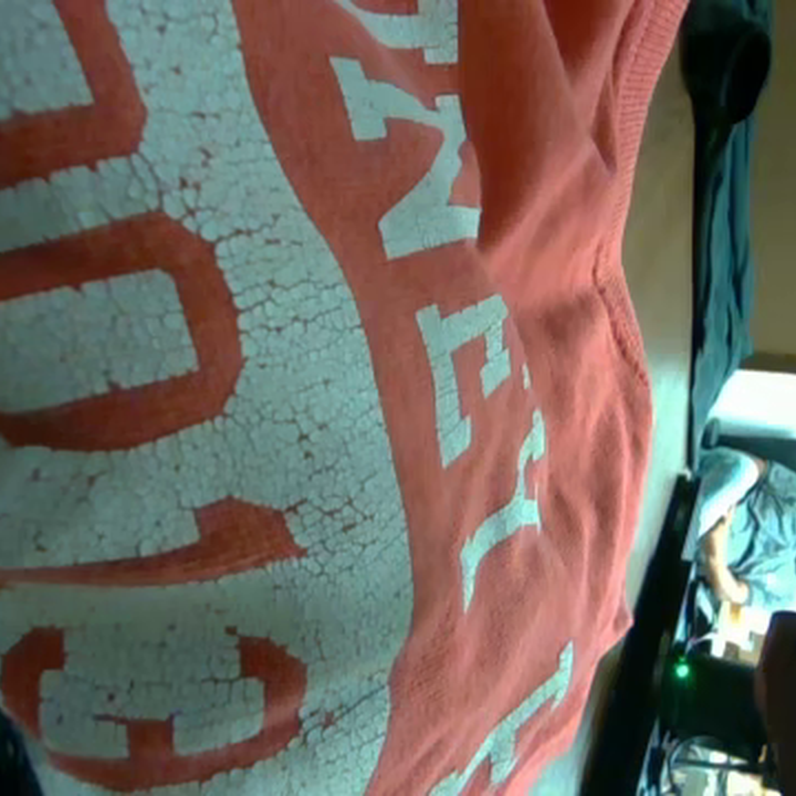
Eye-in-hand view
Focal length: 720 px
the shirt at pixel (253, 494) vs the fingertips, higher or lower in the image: Higher
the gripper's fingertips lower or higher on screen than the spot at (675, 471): Lower
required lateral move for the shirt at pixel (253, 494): Left
